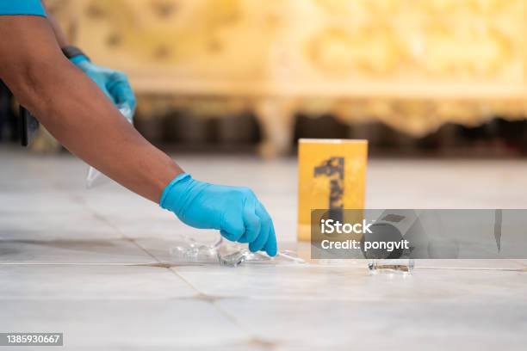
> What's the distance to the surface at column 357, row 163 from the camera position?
About 2.063 m
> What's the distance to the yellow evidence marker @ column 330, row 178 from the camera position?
About 2.057 m
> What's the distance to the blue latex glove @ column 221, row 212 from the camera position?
About 1.823 m
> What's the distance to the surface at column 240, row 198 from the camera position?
About 1.838 m
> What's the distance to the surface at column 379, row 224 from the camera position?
About 1.786 m
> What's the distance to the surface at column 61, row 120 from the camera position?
About 1.842 m
